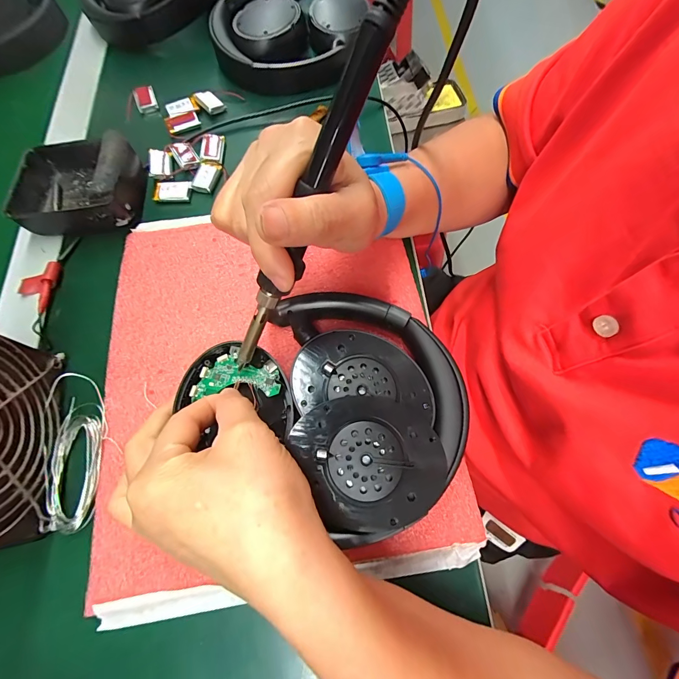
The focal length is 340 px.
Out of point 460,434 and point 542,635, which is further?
point 542,635

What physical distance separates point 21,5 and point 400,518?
64.3 centimetres

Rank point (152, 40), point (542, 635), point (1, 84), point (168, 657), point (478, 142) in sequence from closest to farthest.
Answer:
point (168, 657) → point (478, 142) → point (152, 40) → point (1, 84) → point (542, 635)

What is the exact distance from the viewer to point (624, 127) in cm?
18.0

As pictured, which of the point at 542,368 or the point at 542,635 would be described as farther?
the point at 542,635

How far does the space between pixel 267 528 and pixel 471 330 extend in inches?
10.70

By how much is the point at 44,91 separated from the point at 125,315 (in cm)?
44.0

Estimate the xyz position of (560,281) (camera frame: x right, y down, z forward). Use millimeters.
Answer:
(137, -36, 213)

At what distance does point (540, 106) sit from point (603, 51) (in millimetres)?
47

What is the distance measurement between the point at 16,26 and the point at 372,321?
56.0 centimetres

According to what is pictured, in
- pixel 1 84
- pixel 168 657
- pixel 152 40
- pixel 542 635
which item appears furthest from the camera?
pixel 542 635

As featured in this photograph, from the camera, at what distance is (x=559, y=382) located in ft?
0.68

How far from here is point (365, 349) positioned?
0.22 metres

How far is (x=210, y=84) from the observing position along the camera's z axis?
1.402ft

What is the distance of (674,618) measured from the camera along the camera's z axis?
175 millimetres

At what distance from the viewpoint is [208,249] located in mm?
280

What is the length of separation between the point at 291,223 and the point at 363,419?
0.11m

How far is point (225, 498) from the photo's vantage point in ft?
0.45

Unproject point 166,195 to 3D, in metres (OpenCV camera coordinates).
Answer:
(-0.153, -0.127, 0.304)

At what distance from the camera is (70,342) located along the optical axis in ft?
0.86

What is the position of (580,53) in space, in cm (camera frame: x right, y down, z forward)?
(15.0, -17.8, 21.3)

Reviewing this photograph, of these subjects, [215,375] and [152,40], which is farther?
[152,40]

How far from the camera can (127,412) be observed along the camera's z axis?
0.23 meters
